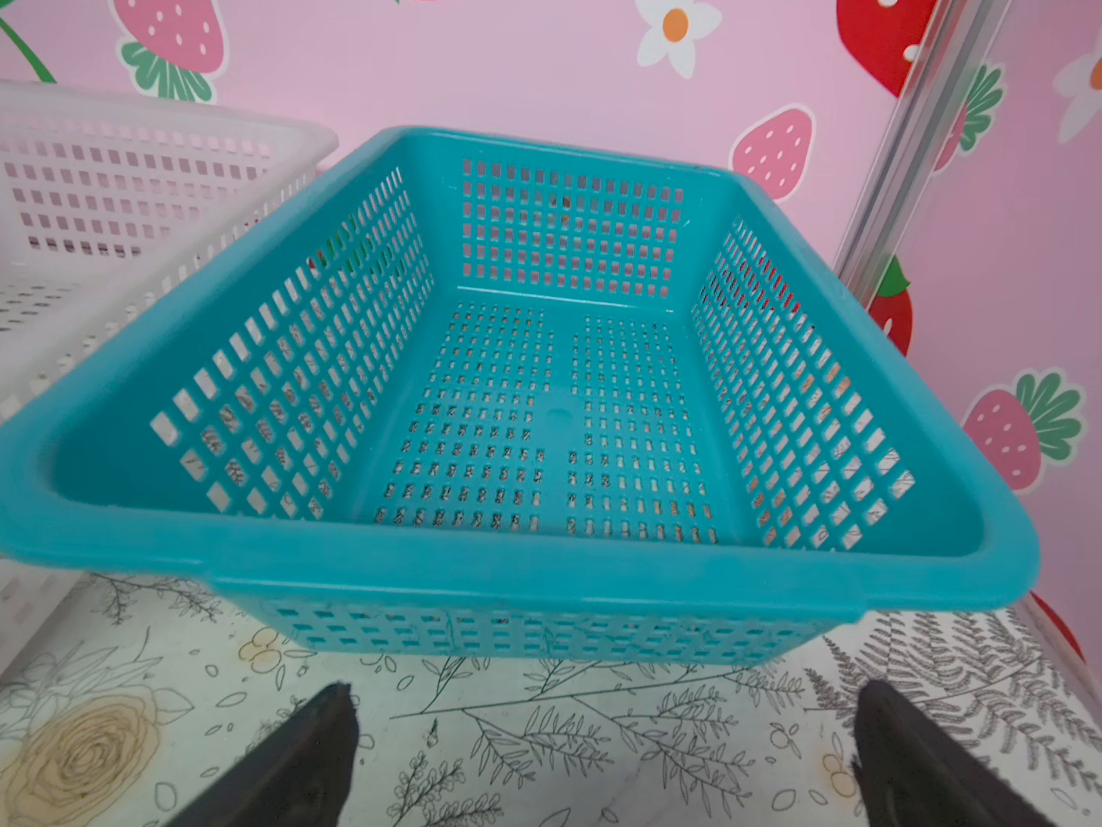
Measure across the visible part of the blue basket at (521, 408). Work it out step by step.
Actual size ~ 26.0 cm
Edge pixels: (61, 380), (941, 407)
Apparent size = sqrt((941 - 61)**2 + (407 - 380)**2) = 880 px
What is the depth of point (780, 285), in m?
0.28
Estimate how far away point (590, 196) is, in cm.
38.2
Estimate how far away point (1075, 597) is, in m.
0.28
